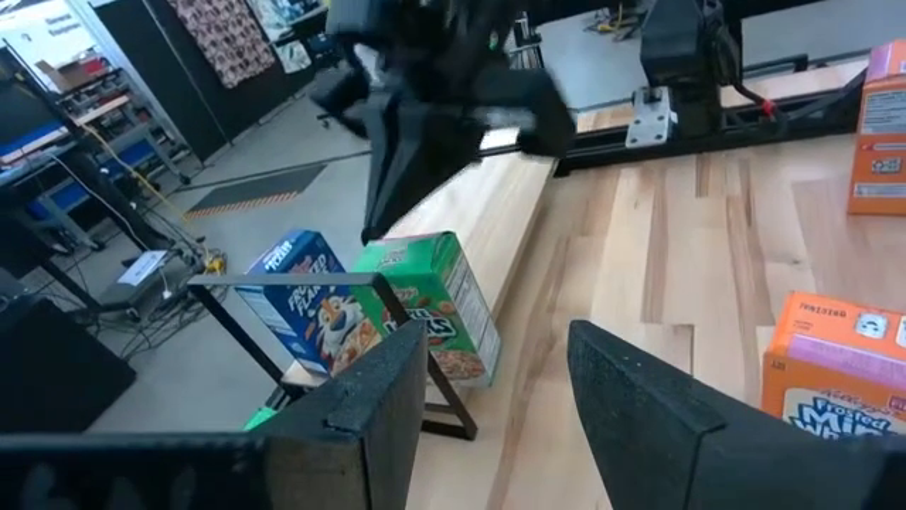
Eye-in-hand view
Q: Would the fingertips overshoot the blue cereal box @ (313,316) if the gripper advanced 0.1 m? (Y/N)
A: N.
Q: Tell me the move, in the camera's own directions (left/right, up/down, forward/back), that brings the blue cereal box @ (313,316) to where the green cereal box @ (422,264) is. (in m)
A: right 0.098, up 0.045 and back 0.096
